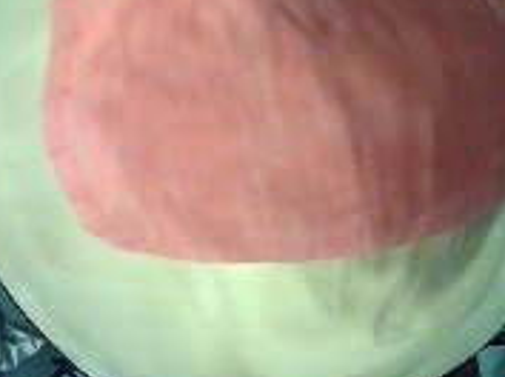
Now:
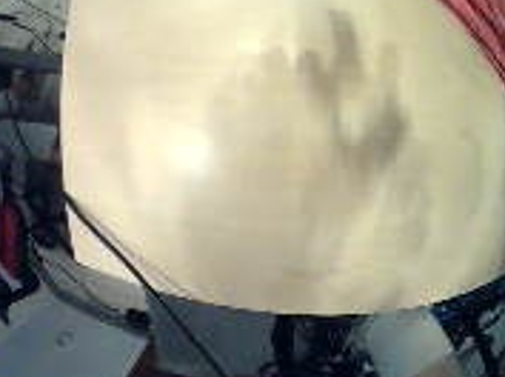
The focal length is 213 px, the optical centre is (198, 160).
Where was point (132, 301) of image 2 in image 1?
hidden
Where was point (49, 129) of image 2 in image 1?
hidden
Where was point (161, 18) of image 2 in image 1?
[34, 299]
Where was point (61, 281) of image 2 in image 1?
hidden
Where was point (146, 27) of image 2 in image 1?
[32, 300]
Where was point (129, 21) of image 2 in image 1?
[21, 291]
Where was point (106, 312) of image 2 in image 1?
hidden
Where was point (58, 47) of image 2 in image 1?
hidden
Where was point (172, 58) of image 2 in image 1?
[60, 326]
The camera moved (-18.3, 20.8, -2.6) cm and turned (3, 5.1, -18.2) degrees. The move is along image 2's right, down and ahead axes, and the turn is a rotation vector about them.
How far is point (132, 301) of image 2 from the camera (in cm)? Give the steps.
Match in image 1: hidden, so can't triangulate
Depth ≈ 121.1 cm
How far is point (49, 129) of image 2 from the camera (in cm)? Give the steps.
Match in image 1: hidden, so can't triangulate
Depth ≈ 83.6 cm
